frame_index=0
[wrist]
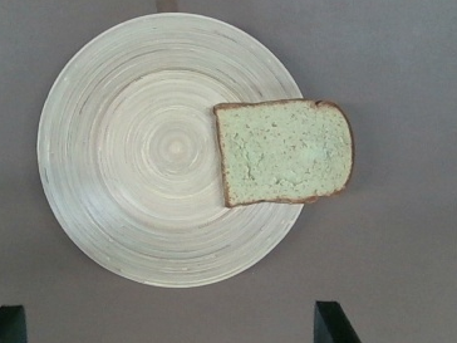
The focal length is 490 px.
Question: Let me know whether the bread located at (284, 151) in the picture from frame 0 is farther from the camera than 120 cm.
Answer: No.

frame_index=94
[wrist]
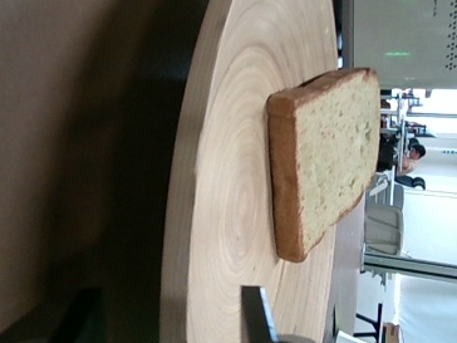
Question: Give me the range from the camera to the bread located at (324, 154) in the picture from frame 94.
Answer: 31.5 cm.

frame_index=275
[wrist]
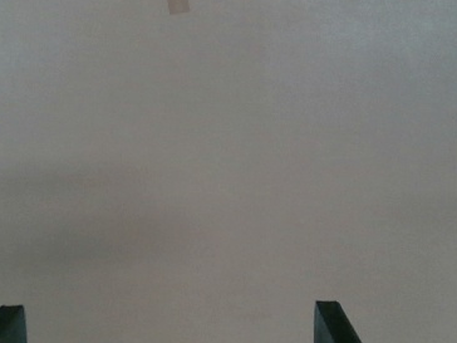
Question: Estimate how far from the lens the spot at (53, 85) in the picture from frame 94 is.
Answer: 13.9 cm.

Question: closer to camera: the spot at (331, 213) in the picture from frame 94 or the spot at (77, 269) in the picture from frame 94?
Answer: The spot at (77, 269) in the picture from frame 94.

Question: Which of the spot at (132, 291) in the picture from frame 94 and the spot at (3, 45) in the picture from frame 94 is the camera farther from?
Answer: The spot at (132, 291) in the picture from frame 94.

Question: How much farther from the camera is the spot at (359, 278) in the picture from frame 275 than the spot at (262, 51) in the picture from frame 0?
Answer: 9.6 cm.

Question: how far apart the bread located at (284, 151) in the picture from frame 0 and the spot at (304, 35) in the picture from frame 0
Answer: 13.9 cm.

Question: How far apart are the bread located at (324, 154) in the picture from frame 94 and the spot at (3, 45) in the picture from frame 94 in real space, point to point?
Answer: 23.0 cm.

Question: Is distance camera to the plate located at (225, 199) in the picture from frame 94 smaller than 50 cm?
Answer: Yes.

